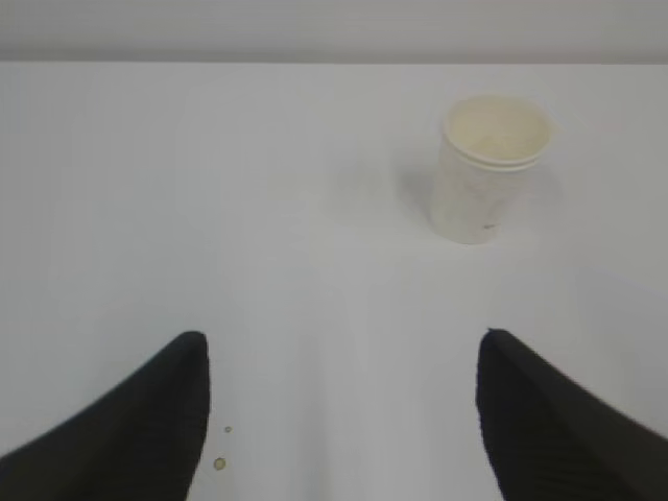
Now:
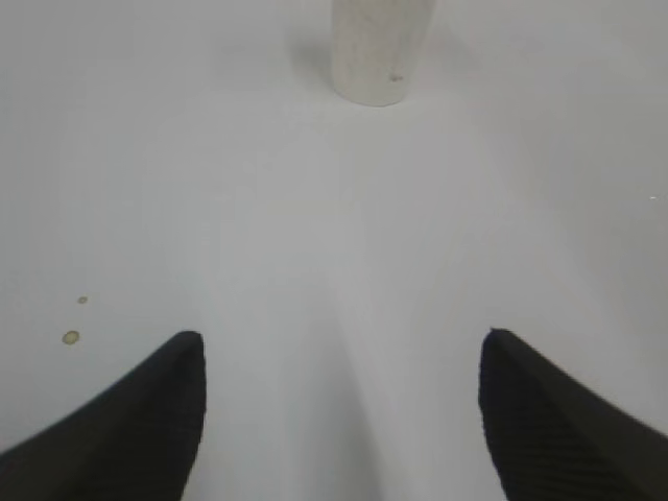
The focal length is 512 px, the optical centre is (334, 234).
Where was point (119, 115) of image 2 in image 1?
[254, 246]
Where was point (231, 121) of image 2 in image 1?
[342, 256]
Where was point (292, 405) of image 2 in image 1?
out of view
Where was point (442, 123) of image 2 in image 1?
[528, 267]
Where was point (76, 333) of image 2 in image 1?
[223, 460]
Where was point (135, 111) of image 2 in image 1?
[266, 242]
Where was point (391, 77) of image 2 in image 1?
[485, 226]
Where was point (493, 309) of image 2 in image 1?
hidden
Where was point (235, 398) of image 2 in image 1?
out of view
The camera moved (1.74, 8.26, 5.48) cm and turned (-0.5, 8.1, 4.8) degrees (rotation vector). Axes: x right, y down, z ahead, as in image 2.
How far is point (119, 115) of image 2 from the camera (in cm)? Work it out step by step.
In image 1: (254, 246)
Lens distortion: small
Corrected for the turn = (254, 246) rotated by (0.5, -8.1, -4.8) degrees = (179, 252)
Disparity in y = 252 - 115 = 137 px
Pixels from centre = 252 - 234 = 18 px
Depth = (focal length * move down - pixels from centre * move ahead) / disparity = (512 * 8.26 - 18 * 5.48) / 137 = (4229.12 - 98.64) / 137 = 4130.48 / 137 = 30.1 cm
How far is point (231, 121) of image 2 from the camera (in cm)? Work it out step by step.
In image 1: (342, 256)
Lens distortion: small
Corrected for the turn = (342, 256) rotated by (0.5, -8.1, -4.8) degrees = (271, 254)
Disparity in y = 254 - 121 = 133 px
Pixels from centre = 254 - 234 = 20 px
Depth = (focal length * move down - pixels from centre * move ahead) / disparity = (512 * 8.26 - 20 * 5.48) / 133 = (4229.12 - 109.6) / 133 = 4119.52 / 133 = 31.0 cm
